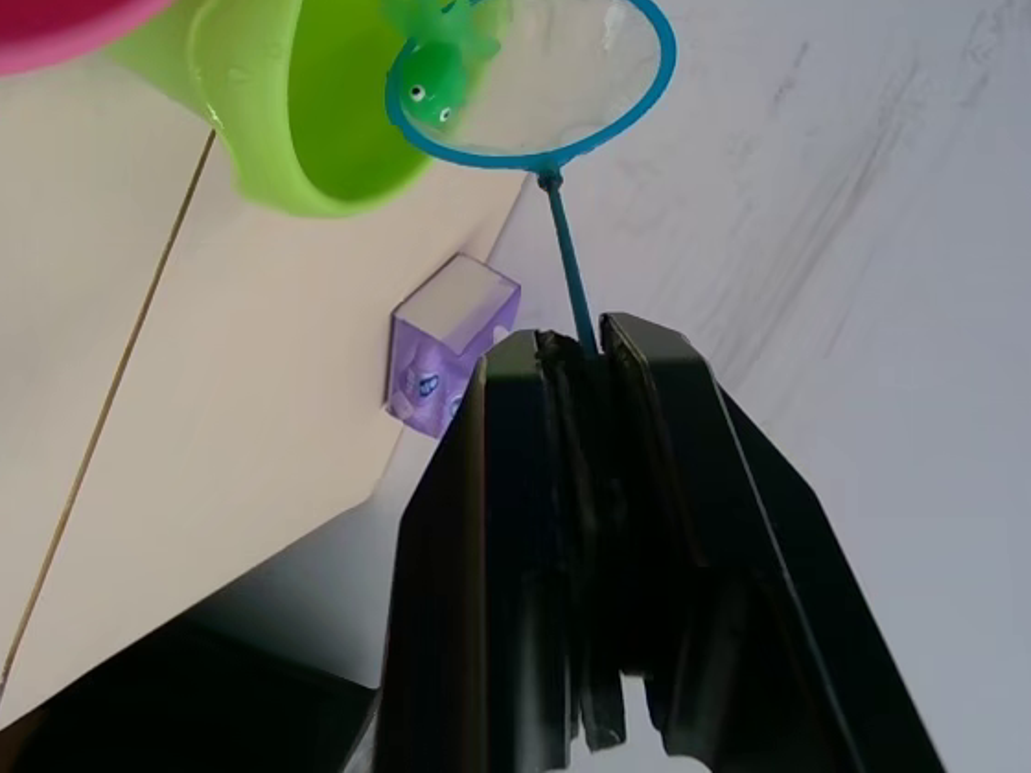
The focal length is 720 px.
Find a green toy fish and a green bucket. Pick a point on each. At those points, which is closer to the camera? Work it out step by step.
Green toy fish: at (450, 45), depth ≈ 21.6 cm
Green bucket: at (277, 46), depth ≈ 15.3 cm
Depths: 15.3 < 21.6
Closer to the camera: green bucket
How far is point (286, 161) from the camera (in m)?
0.183
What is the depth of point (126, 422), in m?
0.335
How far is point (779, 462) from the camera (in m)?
0.066
